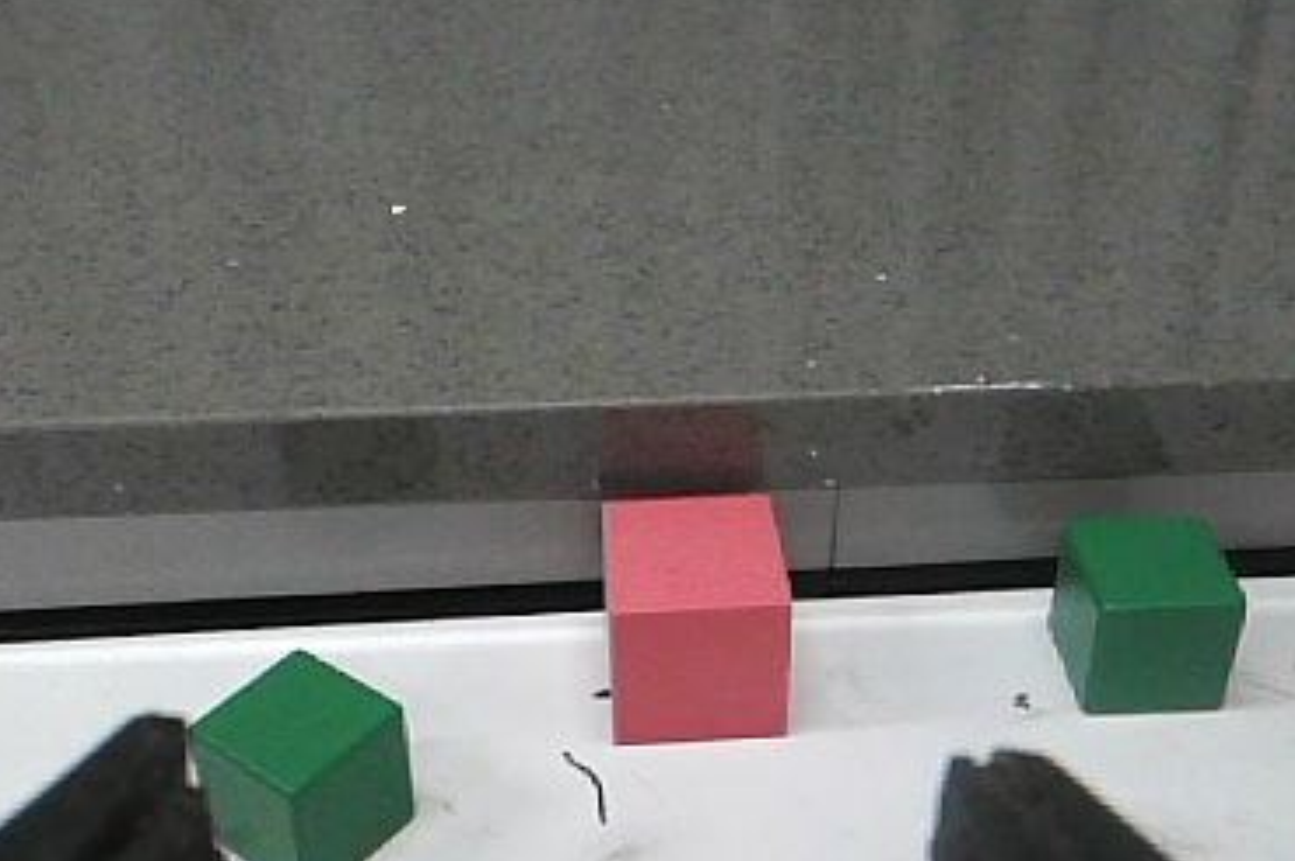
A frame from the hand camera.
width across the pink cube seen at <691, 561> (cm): 5.7
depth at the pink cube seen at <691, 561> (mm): 566
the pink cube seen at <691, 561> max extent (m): 0.080
